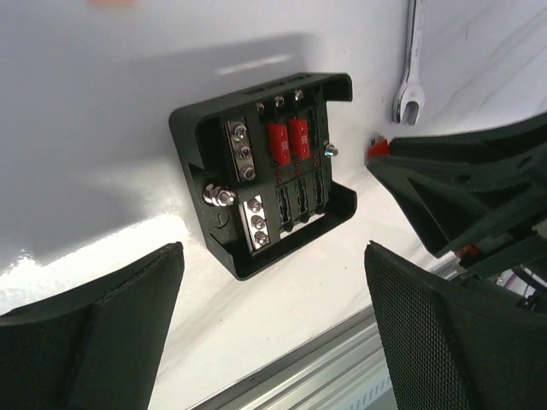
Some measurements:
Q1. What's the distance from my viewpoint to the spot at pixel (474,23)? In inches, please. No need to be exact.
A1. 11 in

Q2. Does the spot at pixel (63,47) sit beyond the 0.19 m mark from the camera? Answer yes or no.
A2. no

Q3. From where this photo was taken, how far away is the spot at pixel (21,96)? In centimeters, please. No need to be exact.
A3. 12 cm

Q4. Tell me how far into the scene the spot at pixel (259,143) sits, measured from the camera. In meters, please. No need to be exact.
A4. 0.16 m

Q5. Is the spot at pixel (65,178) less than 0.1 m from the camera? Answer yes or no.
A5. no

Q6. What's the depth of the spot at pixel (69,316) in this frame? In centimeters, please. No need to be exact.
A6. 7 cm

